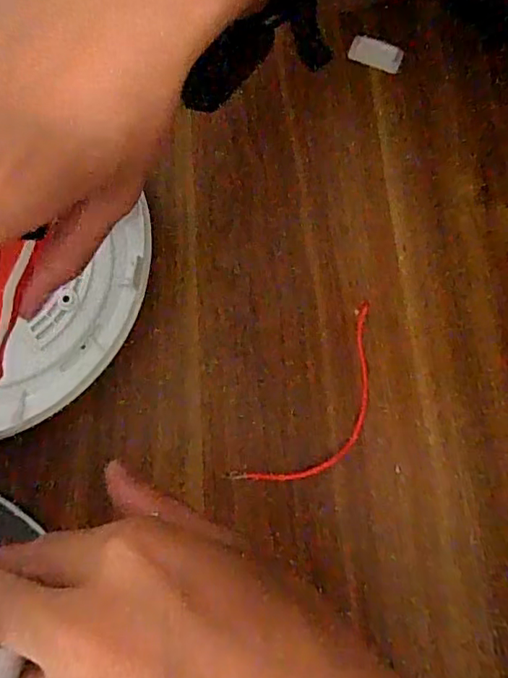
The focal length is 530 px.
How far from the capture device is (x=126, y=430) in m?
0.314

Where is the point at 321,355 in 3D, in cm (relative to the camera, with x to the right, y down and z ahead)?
(3.9, 0.7, 33.0)

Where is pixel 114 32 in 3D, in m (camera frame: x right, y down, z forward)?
(-0.047, -0.103, 0.158)

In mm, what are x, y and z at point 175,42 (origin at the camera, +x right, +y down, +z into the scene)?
(-28, -103, 166)

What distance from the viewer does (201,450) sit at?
31.7 cm

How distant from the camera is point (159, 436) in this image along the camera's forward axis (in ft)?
1.038

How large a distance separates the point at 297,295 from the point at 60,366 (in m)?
0.149

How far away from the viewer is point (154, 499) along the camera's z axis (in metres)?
0.232

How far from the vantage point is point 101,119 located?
161 mm

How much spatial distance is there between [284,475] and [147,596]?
150 millimetres

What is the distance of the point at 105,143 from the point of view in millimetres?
167

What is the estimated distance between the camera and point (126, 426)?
1.032ft

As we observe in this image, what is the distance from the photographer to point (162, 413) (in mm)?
318

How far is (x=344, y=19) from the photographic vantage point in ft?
1.066
